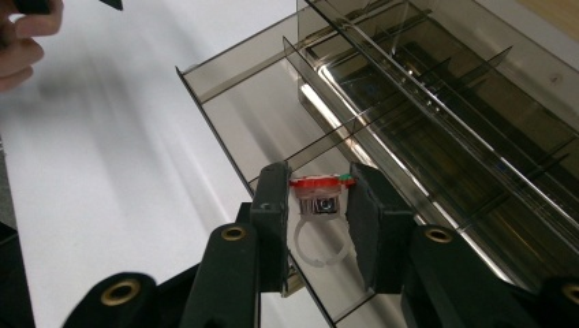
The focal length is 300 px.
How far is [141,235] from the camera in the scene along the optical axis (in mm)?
221

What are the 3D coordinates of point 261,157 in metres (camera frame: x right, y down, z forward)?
(-0.023, -0.005, 0.244)

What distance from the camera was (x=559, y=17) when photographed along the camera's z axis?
11.44 inches

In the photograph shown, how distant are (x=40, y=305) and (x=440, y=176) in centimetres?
29.3

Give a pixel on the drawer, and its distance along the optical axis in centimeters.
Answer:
(260, 103), 26.9 centimeters

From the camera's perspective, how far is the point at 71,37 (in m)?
0.322

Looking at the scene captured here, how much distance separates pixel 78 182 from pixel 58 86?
0.383ft

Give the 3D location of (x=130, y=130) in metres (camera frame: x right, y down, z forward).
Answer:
(-0.142, -0.030, 0.264)

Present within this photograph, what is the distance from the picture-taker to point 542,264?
0.182 metres

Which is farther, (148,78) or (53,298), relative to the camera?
(148,78)

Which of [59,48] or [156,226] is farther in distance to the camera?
[59,48]

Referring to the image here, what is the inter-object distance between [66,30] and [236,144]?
25.4 cm

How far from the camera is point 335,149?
0.795ft

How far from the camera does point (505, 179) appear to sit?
116 mm

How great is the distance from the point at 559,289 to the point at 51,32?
0.309 m

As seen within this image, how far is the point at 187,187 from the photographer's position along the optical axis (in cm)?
23.6

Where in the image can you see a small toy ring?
(314, 185)

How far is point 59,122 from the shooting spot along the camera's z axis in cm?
27.2

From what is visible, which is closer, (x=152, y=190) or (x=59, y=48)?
(x=152, y=190)
